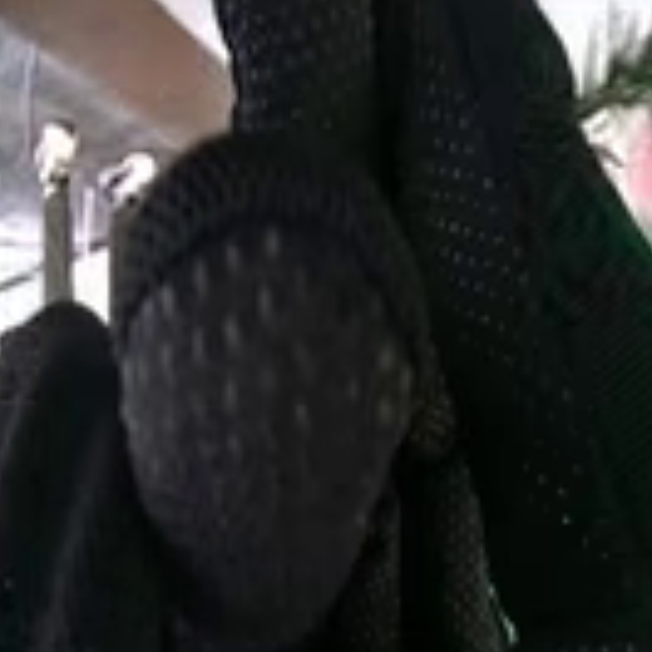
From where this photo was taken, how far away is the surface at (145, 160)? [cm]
Estimated at 242.0 centimetres.

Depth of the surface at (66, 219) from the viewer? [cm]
214.2 centimetres.

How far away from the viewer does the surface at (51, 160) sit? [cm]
It's about 208.6 centimetres away.

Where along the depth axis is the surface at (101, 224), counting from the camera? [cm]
264.2 centimetres, roughly.

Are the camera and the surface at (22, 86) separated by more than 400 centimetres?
no

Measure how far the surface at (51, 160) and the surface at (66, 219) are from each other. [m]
The distance is about 0.137 metres.

